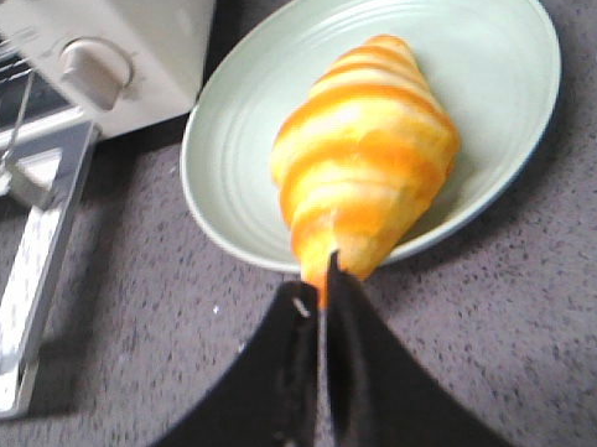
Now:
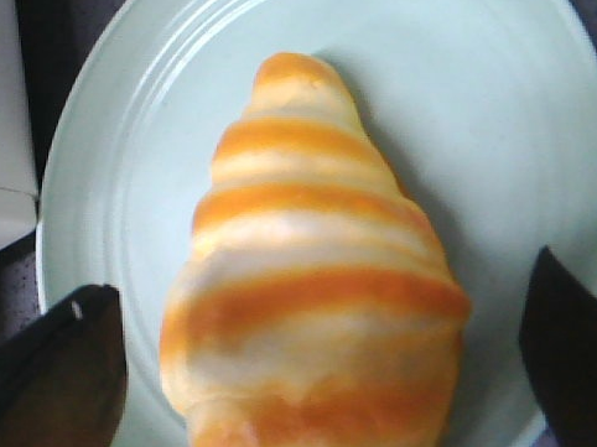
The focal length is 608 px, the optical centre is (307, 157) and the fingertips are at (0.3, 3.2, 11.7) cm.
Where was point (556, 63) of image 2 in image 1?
[539, 61]
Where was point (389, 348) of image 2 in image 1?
[412, 128]
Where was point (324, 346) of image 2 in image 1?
[379, 114]
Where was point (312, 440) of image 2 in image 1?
[360, 159]
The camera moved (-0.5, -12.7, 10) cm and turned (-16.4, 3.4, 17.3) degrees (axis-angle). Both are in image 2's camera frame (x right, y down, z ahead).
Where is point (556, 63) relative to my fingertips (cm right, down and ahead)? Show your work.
Same point in image 1: (539, 61)
Lens distortion: small
Corrected for the turn = (539, 61) rotated by (16.4, -3.4, -17.3) degrees = (452, -193)
Parallax in y = -193 − 63 = -256 px
Pixels from centre = -193 − 157 = -350 px
Depth = (focal length × move down − pixels from centre × move ahead) ÷ parallax = (608 × (-12.7) − (-350) × 10) ÷ (-256) = (-7721.6 − (-3500)) ÷ (-256) = -4221.6 ÷ (-256) = 16.5 cm
Right of the camera = (x − centre x) × depth ÷ focal length = (556 − 307) × 16.5 ÷ 608 = 6.8 cm
Down from the camera = (y − centre y) × depth ÷ focal length = (63 − 157) × 16.5 ÷ 608 = -2.6 cm
Offset = (right, down, depth) − fingertips = (6.8, -2.6, 16.5) − (0.3, 3.2, 11.7) = (6.5, -5.8, 4.8) cm
Between the fingers? no
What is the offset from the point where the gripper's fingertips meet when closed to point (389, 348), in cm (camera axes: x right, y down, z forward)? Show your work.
Same point in image 1: (412, 128)
Lens distortion: small
Corrected for the turn = (412, 128) rotated by (16.4, -3.4, -17.3) degrees = (340, -77)
Parallax in y = -77 − 348 = -425 px
Pixels from centre = -77 − 157 = -234 px
Depth = (focal length × move down − pixels from centre × move ahead) ÷ parallax = (608 × (-12.7) − (-234) × 10) ÷ (-425) = (-7721.6 − (-2340)) ÷ (-425) = -5381.6 ÷ (-425) = 12.7 cm
Right of the camera = (x − centre x) × depth ÷ focal length = (389 − 307) × 12.7 ÷ 608 = 1.7 cm
Down from the camera = (y − centre y) × depth ÷ focal length = (348 − 157) × 12.7 ÷ 608 = 4.0 cm
Offset = (right, down, depth) − fingertips = (1.7, 4.0, 12.7) − (0.3, 3.2, 11.7) = (1.4, 0.8, 1.0) cm
Between the fingers? maybe
